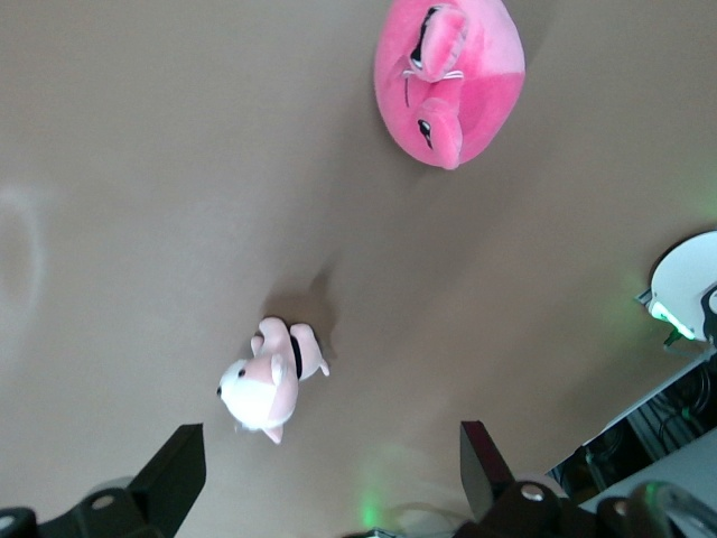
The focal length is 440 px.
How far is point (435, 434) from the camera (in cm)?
90.3
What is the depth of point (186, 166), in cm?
58.0
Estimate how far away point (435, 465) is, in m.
0.97
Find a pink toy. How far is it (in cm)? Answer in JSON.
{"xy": [449, 70], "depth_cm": 35.5}
